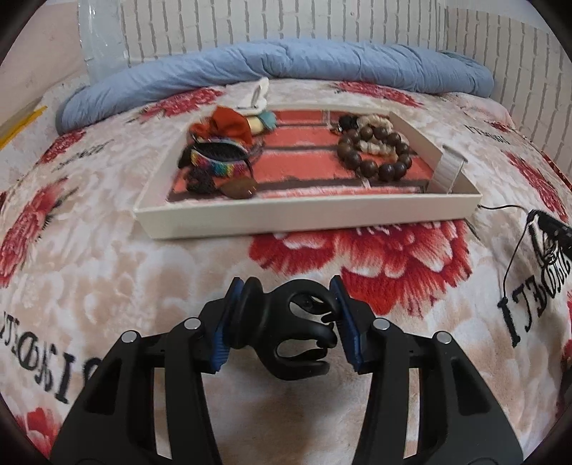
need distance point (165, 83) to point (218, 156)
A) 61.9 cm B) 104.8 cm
A
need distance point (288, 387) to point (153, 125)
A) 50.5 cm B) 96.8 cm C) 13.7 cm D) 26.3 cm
A
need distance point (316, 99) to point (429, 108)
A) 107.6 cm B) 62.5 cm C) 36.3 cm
C
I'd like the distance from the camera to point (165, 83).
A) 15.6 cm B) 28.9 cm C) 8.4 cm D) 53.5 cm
D
